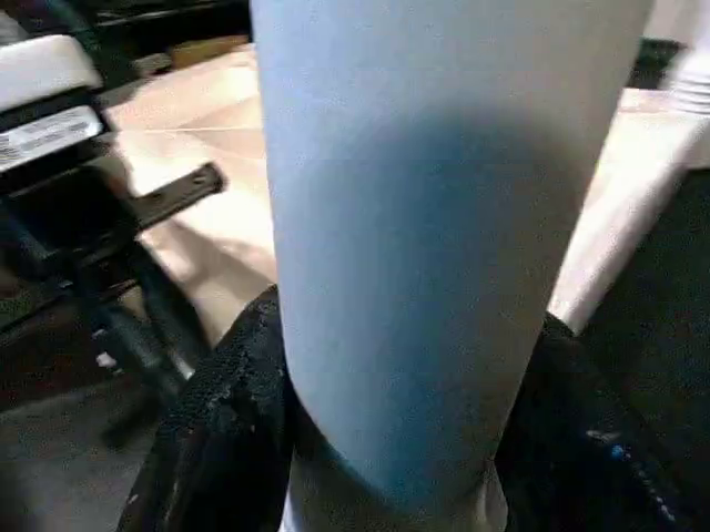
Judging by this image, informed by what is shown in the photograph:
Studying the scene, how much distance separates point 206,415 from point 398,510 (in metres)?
0.04

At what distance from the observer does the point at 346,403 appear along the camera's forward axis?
6.9cm

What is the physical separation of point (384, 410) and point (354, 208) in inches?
1.27

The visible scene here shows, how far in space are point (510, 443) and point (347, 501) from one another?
31mm

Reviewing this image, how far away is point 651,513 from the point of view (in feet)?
0.18

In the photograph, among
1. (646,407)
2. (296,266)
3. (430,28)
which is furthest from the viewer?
(646,407)

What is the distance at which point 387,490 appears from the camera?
0.247ft

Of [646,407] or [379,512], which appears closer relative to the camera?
[379,512]

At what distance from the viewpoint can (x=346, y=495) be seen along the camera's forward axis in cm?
7.8

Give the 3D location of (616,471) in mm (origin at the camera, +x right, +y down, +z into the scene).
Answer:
(36, 28, 60)

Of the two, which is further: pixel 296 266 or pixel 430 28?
pixel 296 266

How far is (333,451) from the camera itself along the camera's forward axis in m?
0.07

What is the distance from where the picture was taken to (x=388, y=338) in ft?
0.20

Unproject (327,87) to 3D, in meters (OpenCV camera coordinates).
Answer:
(-0.003, -0.020, 0.049)

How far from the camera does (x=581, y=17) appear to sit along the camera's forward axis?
4.3 centimetres

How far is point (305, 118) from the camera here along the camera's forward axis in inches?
2.05

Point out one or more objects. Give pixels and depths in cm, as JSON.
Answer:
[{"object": "tube", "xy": [444, 221], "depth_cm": 5.2}]
